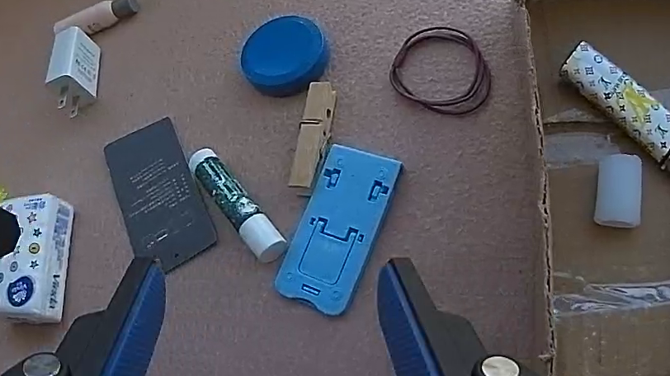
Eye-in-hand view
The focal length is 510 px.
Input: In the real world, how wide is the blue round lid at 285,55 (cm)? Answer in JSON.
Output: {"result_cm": 5.0}
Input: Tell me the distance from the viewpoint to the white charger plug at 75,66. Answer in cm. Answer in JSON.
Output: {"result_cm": 32.4}
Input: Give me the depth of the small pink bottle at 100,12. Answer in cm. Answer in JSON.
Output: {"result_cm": 36.3}
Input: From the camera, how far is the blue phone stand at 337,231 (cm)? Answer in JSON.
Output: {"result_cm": 22.7}
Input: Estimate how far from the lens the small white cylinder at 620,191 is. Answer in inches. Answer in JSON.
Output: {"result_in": 6.9}
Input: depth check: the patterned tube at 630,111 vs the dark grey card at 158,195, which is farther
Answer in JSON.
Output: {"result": "dark grey card"}
